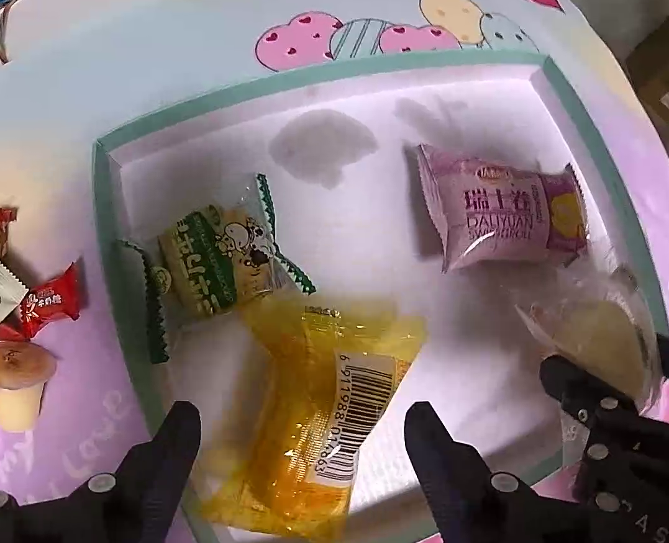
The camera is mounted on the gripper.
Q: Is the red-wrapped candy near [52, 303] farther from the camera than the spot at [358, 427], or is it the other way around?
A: The red-wrapped candy near [52, 303].
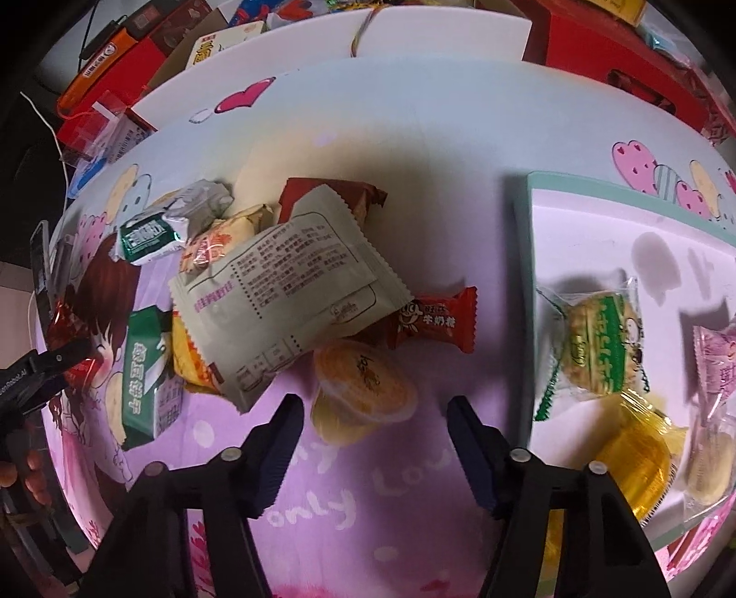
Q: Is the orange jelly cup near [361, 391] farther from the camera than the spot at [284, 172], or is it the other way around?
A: The spot at [284, 172].
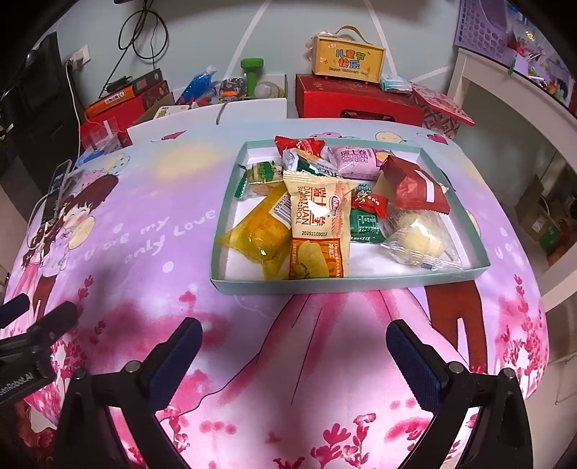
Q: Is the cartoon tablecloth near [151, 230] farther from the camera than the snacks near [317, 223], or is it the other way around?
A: The cartoon tablecloth.
